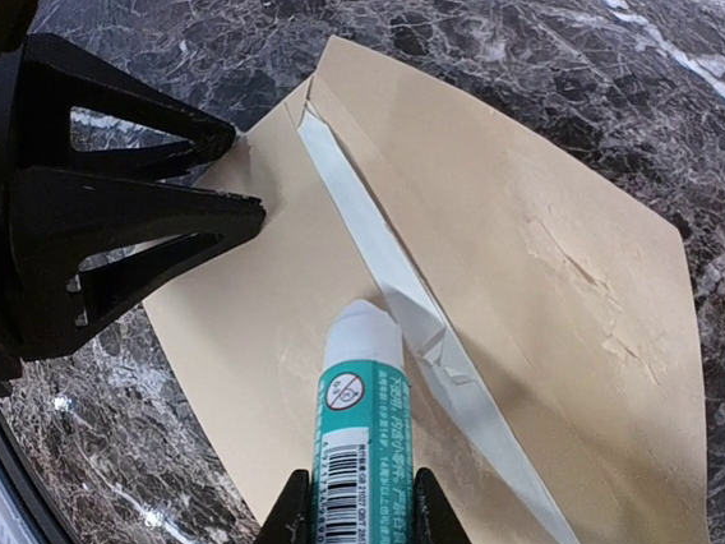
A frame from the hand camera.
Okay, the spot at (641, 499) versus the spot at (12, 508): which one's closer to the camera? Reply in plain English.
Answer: Comparing the spot at (641, 499) and the spot at (12, 508), the smaller distance from the camera belongs to the spot at (641, 499).
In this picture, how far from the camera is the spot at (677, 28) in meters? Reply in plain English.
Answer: The spot at (677, 28) has a depth from the camera of 0.102 meters.
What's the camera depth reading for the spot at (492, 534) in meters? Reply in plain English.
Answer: By my estimate, the spot at (492, 534) is 0.109 meters from the camera.
